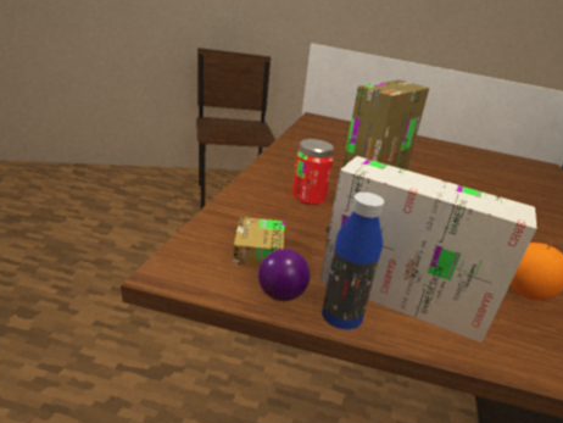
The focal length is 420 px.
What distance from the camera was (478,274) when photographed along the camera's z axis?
43.7 centimetres

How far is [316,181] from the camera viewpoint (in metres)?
0.715

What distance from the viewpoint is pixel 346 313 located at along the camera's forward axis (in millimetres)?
455

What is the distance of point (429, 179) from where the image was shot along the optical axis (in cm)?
47.4

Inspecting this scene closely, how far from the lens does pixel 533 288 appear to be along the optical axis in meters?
0.520

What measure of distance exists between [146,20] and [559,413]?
2.839 m

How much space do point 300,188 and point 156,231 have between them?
1750mm

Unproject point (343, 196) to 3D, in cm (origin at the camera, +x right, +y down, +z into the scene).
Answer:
(7.2, -1.7, 48.1)

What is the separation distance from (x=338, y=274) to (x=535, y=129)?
3.295 feet

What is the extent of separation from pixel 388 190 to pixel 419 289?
0.415ft

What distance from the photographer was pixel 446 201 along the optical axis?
42.5cm

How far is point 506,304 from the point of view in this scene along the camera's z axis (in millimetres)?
537

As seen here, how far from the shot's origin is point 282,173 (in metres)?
0.855

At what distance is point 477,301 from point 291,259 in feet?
0.708

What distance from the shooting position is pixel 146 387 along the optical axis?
4.705 feet

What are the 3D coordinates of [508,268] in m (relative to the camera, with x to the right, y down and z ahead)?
(0.241, 0.060, 0.419)

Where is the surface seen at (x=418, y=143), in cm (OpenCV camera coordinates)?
(38.9, -19.3, 116.7)
